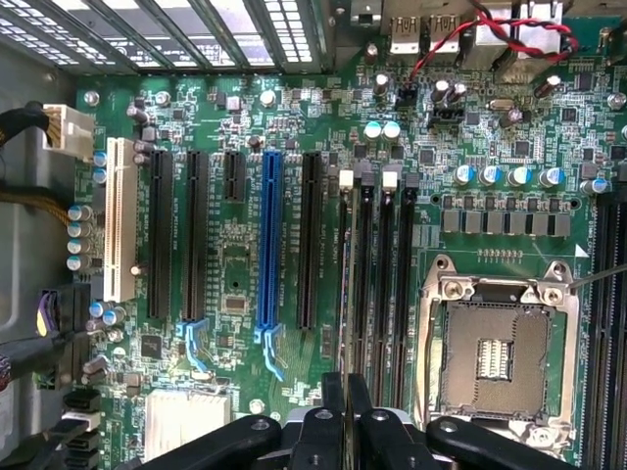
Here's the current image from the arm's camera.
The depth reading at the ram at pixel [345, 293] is 20 cm.
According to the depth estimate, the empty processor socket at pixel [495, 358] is 19 cm from the camera.
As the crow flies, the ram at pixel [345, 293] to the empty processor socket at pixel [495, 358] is 8 cm.
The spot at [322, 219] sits 20 cm from the camera.
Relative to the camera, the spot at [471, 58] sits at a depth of 18 cm.
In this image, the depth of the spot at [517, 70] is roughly 17 cm.
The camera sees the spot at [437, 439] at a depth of 9 cm.
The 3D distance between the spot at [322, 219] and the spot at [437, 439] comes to 13 cm.
